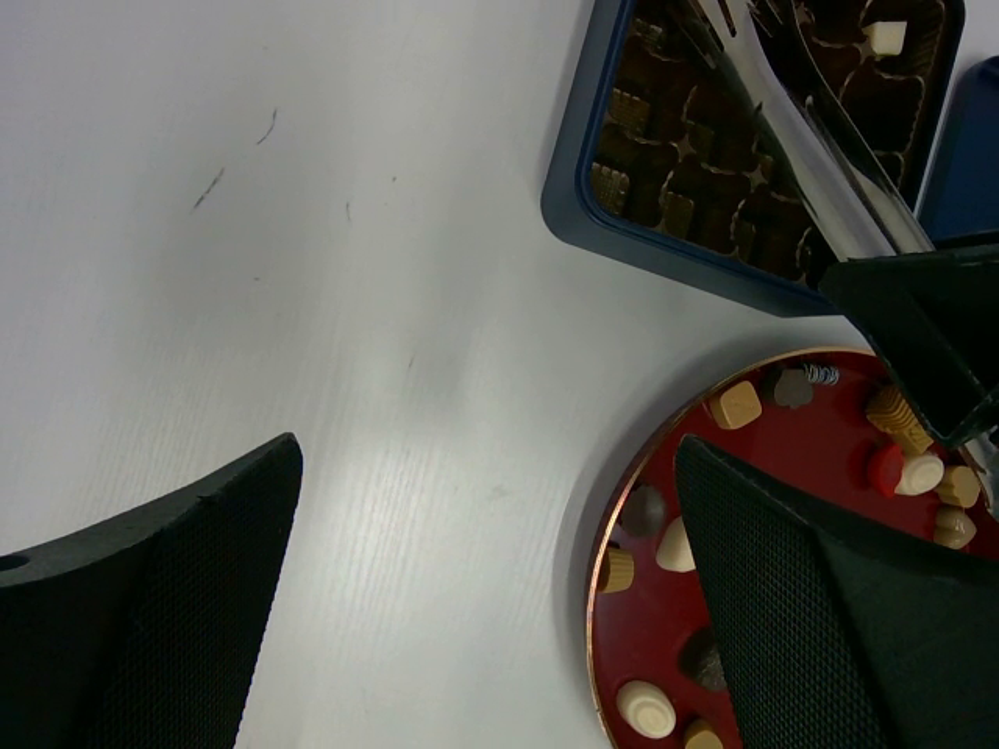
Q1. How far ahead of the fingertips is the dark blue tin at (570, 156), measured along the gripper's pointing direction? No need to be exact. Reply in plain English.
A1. The dark blue tin at (570, 156) lies ahead of the gripper tips, along the gripper axis, by 0.19 metres.

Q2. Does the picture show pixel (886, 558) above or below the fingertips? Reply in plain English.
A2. In the picture, pixel (886, 558) is below the fingertips.

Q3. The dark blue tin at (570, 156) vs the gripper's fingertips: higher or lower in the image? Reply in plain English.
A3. In the image, the dark blue tin at (570, 156) appears higher than the gripper's fingertips.

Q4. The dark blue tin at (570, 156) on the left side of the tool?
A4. No

